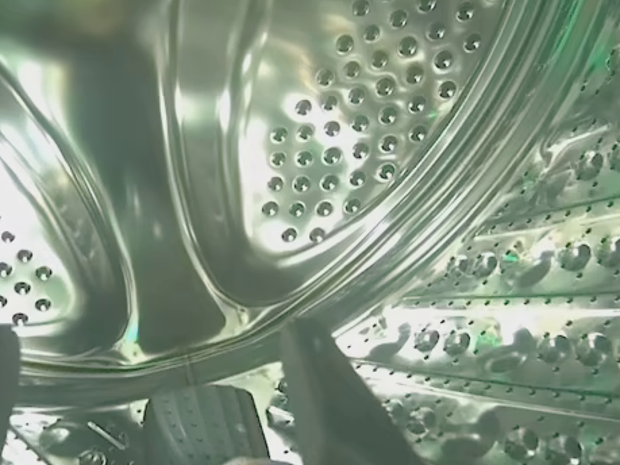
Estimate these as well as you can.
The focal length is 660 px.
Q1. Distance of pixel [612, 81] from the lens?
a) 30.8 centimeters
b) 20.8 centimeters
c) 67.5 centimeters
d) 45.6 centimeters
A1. a

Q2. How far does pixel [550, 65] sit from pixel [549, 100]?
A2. 1.6 centimeters

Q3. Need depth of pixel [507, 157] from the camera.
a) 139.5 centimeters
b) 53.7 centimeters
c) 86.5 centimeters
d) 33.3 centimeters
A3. d

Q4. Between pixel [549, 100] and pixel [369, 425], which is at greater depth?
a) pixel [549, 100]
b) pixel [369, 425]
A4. a

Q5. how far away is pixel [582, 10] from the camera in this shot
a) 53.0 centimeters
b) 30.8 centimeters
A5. b

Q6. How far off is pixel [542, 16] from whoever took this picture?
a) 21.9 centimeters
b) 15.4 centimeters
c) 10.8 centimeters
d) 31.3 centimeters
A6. d

